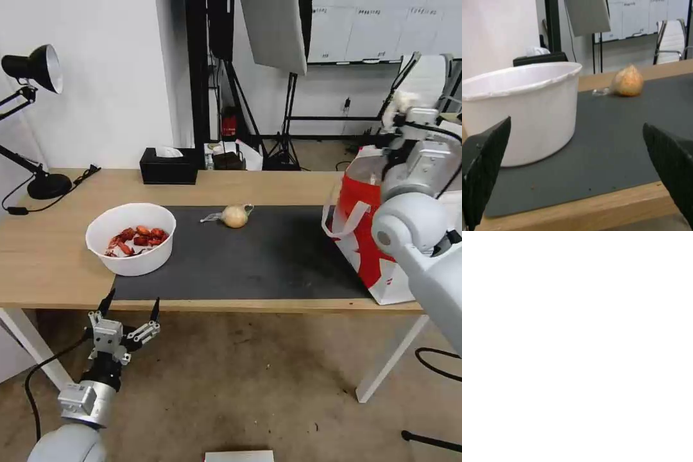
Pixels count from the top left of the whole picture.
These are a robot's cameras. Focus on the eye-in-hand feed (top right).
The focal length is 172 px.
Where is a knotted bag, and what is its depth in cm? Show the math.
Pixel: (626, 81)
Endpoints: (614, 77), (643, 84)
Size in pixels = √((643 - 614)² + (84 - 77)²) = 30 px
Physical size ≈ 7.7 cm
Distance from the camera = focal length × physical size / size in pixels = 172 × 7.7 / 30 = 44.1 cm
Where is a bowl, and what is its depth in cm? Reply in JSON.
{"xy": [517, 106], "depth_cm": 21.4}
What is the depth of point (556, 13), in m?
0.864
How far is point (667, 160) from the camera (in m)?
0.096
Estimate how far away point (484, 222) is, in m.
0.187
